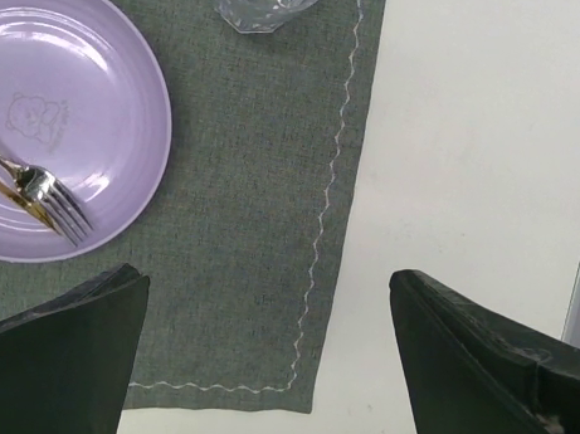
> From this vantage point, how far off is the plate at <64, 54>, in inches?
13.8 inches.
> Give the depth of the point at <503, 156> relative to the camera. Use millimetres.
450 millimetres.
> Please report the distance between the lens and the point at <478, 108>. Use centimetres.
43.9 centimetres.
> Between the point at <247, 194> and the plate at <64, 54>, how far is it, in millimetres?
170 millimetres.
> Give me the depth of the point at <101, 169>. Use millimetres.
364 millimetres.
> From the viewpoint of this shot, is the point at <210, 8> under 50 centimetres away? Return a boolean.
True
